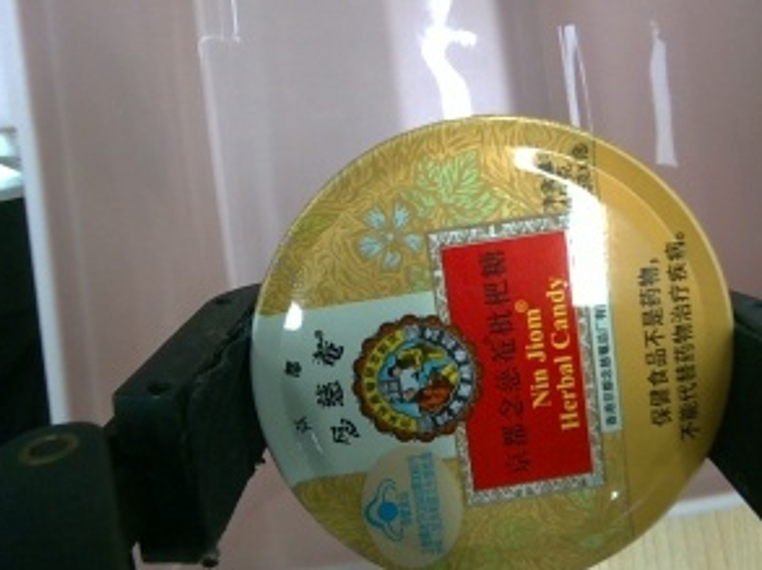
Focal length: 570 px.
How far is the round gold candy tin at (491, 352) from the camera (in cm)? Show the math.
Physical size ≈ 6.7 cm
Edges: (253, 352), (729, 352)
Size in the image = 729 − 253 = 476 px
Distance from the camera = focal length × physical size / size in the image = 570 × 6.7 / 476 = 8.0 cm
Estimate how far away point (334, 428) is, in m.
0.079
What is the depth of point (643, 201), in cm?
7.6
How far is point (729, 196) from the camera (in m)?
0.141
